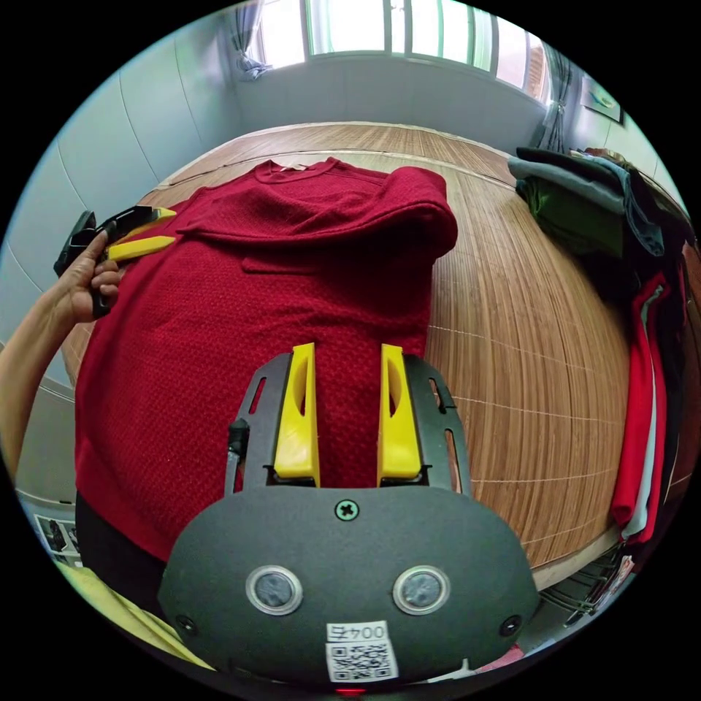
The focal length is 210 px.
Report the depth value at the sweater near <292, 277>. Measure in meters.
0.205
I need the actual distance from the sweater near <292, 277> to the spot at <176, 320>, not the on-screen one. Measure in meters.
0.156
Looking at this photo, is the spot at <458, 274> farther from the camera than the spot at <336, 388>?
yes
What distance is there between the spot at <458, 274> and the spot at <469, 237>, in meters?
0.095
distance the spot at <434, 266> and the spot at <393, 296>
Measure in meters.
0.080
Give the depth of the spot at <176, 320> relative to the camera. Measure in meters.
0.190
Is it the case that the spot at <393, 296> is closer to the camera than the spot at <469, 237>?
yes
